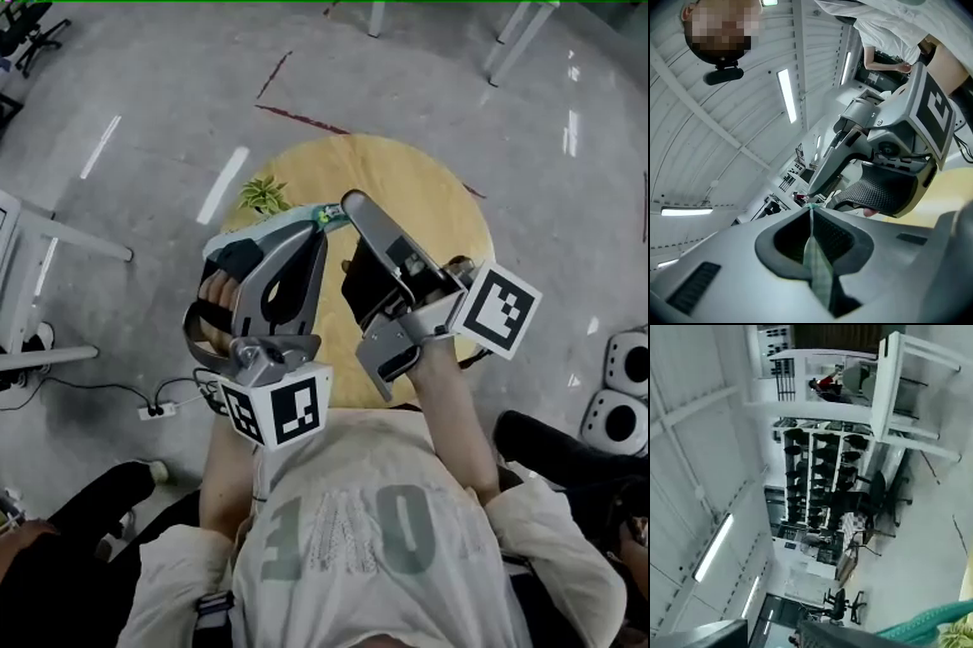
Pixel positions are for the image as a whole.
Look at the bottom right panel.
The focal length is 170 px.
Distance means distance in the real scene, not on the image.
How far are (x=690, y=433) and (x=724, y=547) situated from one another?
213.7 cm

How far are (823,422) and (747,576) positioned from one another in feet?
12.35

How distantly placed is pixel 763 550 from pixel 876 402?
404.7cm

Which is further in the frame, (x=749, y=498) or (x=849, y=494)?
(x=749, y=498)

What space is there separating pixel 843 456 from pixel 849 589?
3.27 m

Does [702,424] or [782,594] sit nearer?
[702,424]

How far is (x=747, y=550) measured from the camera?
12.985ft

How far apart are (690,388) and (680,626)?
3500 millimetres

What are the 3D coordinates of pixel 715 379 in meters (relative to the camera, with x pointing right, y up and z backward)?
(-1.334, 1.733, -2.351)

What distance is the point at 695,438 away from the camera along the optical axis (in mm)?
2069

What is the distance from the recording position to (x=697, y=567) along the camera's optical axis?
169.0 cm

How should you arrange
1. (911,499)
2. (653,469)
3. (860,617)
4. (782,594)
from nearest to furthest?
(653,469)
(911,499)
(860,617)
(782,594)

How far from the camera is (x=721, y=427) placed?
2664 mm

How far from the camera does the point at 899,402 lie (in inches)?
100.57

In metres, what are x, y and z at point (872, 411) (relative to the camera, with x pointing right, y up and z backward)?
(0.617, 0.757, -1.791)

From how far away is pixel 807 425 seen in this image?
8.605 feet

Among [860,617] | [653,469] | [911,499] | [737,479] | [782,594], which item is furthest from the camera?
[782,594]

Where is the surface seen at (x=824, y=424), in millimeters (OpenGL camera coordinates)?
(203, 930, -2702)

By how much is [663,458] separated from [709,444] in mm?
890

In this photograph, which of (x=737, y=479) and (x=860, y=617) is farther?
(x=737, y=479)

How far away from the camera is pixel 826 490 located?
9.949 feet

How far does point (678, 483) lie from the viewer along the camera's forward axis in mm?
1787

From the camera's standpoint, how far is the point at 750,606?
11.132 feet
